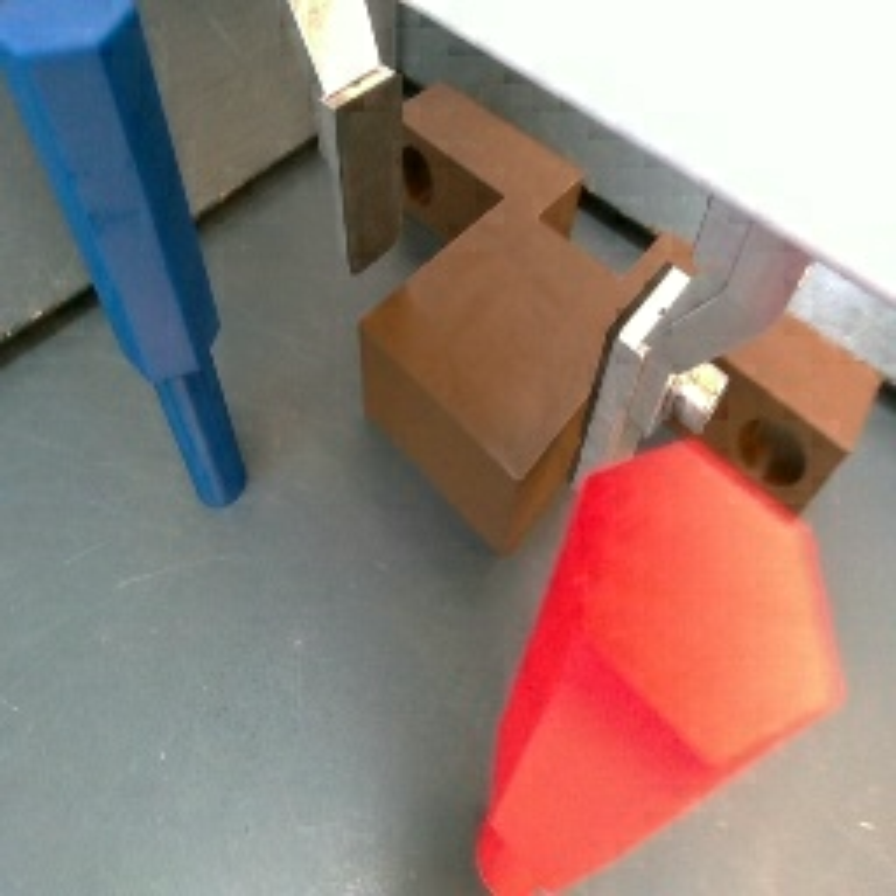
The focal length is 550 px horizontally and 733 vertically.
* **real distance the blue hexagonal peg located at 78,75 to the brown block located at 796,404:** 6.9 inches
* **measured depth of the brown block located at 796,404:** 6.0 inches
